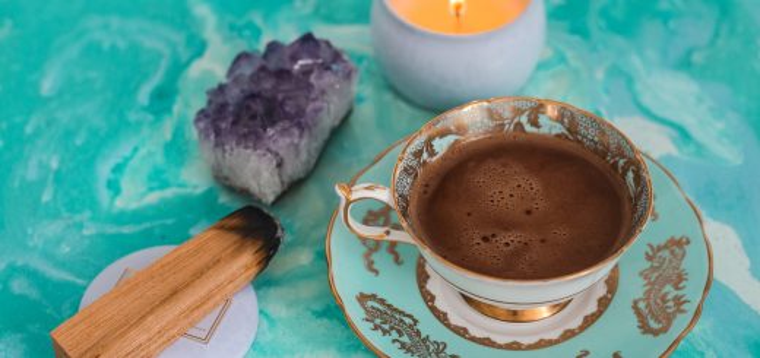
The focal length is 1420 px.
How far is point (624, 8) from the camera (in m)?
0.663
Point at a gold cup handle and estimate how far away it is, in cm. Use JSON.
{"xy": [364, 195], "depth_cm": 51.7}
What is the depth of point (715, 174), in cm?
58.9
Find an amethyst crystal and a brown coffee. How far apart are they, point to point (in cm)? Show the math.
Amethyst crystal: at (275, 114), depth ≈ 57.9 cm
Brown coffee: at (519, 206), depth ≈ 53.2 cm
Difference across the image ≈ 10.1 cm
Depth difference = 57.9 - 53.2 = 4.7 cm
Distance = sqrt(difference across the image^2 + depth difference^2) = sqrt(10.1^2 + 4.7^2) = 11.1 cm
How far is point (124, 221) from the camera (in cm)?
58.4
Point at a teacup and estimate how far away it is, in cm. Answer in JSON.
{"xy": [500, 122], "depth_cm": 55.7}
